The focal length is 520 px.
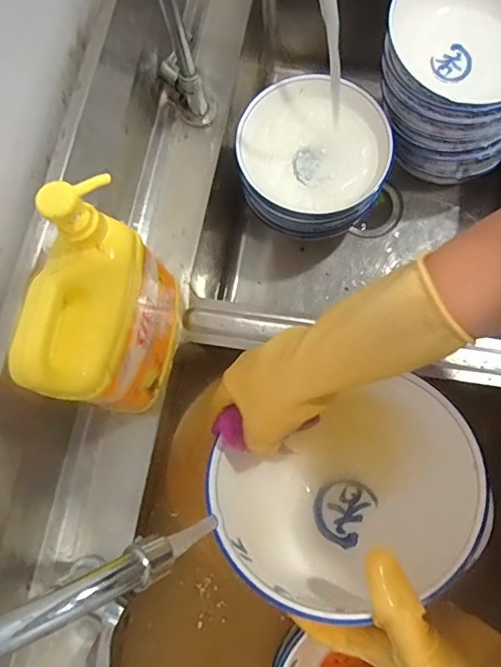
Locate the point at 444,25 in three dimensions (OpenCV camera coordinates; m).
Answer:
(0.258, -0.409, 0.642)

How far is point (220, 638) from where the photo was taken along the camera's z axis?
0.60m

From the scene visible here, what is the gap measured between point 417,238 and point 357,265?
4.21 inches

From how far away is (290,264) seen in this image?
2.667 feet

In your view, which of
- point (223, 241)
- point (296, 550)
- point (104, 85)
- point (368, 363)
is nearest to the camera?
point (368, 363)

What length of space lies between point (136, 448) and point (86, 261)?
25.2 centimetres

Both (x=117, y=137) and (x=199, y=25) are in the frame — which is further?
(x=199, y=25)

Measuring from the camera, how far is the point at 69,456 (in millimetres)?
568

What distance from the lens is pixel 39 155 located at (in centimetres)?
51.4

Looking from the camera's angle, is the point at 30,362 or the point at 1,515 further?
the point at 1,515

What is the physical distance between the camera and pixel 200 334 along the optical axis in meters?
0.59

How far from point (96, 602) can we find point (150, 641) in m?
0.37

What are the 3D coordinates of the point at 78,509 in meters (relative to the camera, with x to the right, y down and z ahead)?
(-0.172, 0.175, 0.560)

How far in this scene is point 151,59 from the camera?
600 millimetres

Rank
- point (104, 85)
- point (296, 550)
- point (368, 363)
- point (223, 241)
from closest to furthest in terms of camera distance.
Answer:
1. point (368, 363)
2. point (296, 550)
3. point (104, 85)
4. point (223, 241)

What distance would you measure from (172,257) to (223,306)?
84 mm

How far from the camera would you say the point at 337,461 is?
0.48 m

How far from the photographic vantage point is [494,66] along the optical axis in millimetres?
638

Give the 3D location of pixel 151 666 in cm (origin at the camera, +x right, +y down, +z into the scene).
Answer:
(-10.2, 34.9, 59.1)

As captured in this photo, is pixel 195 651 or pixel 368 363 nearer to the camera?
pixel 368 363

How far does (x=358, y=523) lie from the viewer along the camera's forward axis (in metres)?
0.46

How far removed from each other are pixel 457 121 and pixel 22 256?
51.6 cm

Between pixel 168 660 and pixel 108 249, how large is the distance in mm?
447
